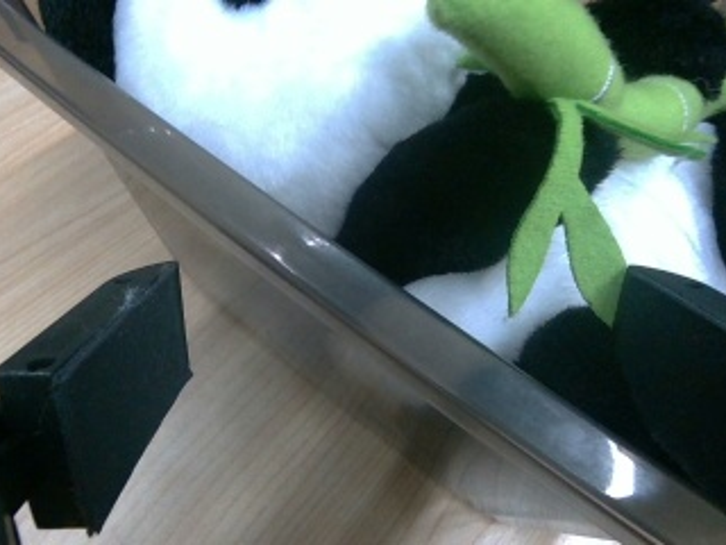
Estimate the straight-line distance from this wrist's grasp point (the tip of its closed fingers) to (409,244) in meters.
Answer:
0.016

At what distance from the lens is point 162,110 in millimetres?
126

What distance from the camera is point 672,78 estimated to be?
0.127 meters

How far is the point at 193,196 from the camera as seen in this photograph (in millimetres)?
89

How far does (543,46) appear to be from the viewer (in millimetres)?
92

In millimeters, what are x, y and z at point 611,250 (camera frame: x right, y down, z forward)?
(43, -4, 87)

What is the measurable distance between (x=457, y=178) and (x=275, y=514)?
0.449ft

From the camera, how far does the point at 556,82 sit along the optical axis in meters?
0.098

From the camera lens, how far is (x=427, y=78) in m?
0.120

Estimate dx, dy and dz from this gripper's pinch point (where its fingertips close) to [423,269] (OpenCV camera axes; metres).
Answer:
(0.007, -0.008, 0.005)

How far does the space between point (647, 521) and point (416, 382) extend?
1.46 inches

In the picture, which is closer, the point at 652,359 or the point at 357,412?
the point at 652,359

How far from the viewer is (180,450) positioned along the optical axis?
18.5 cm

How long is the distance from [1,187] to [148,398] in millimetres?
221

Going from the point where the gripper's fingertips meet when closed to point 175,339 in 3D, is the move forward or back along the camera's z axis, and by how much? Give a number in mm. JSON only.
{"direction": "back", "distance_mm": 18}

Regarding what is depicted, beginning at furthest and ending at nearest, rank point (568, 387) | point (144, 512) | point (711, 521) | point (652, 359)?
1. point (144, 512)
2. point (568, 387)
3. point (652, 359)
4. point (711, 521)

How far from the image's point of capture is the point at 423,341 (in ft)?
0.260

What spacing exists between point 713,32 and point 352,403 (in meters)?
0.156

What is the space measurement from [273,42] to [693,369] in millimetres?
111

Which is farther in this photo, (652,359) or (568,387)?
(568,387)

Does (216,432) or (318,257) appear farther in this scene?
(216,432)

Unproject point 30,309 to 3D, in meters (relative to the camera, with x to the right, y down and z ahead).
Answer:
(-0.144, 0.016, 0.208)

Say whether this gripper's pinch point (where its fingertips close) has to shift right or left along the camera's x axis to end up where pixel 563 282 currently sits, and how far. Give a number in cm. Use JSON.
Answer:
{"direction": "right", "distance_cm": 3.7}

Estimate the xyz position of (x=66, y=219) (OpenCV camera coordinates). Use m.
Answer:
(-0.143, -0.026, 0.232)

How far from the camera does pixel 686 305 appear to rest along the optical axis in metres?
0.075

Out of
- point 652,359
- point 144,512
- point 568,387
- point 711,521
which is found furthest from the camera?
point 144,512

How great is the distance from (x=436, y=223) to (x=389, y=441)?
0.342 ft
